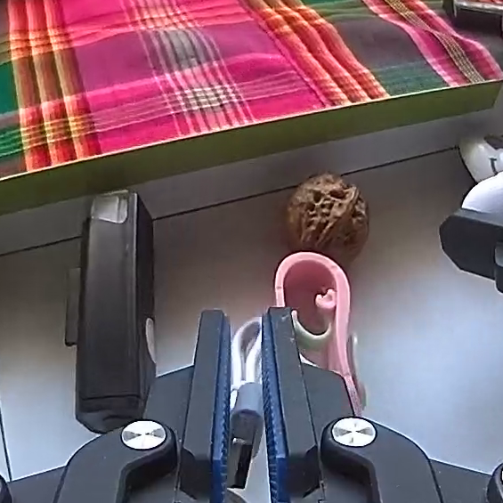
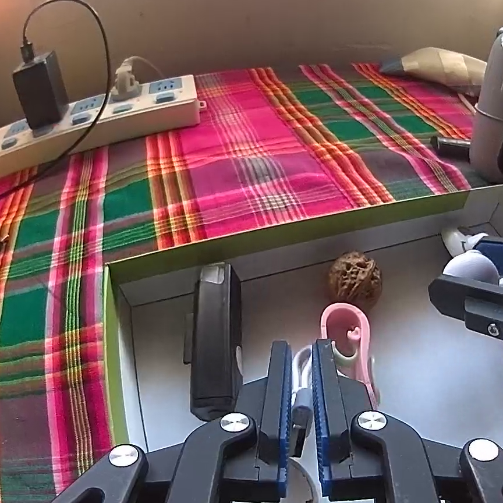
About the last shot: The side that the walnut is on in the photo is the right.
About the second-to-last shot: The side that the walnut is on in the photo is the right.
